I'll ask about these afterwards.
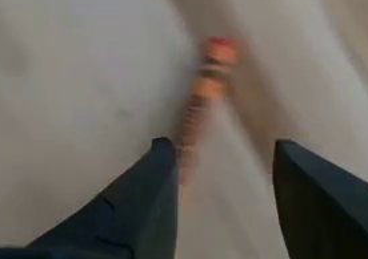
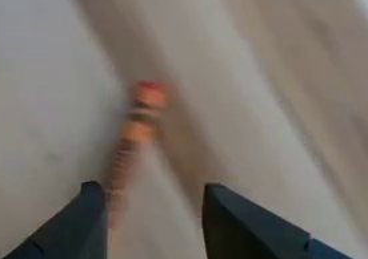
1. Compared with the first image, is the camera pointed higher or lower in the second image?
Higher
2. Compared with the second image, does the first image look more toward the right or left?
Left
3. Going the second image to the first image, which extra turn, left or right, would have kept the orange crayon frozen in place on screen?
Right
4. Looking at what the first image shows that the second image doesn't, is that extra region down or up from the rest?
Down
